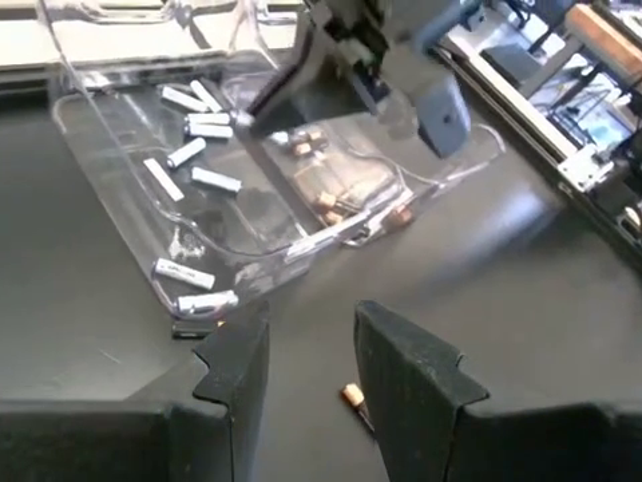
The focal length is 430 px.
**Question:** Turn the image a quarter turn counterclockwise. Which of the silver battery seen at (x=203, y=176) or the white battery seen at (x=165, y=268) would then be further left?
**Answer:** the silver battery

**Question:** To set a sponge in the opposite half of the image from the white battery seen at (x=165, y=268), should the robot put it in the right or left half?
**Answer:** right

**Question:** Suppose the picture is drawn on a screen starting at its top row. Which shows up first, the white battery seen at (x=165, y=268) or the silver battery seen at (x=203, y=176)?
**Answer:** the silver battery

